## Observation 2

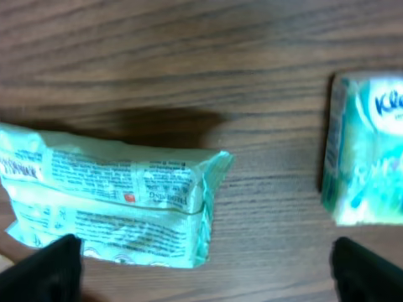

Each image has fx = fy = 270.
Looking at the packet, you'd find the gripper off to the right in this shot.
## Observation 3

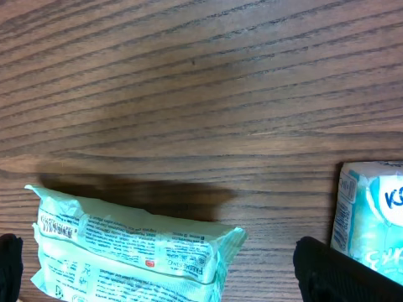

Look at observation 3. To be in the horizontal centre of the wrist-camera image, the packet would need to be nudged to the right.
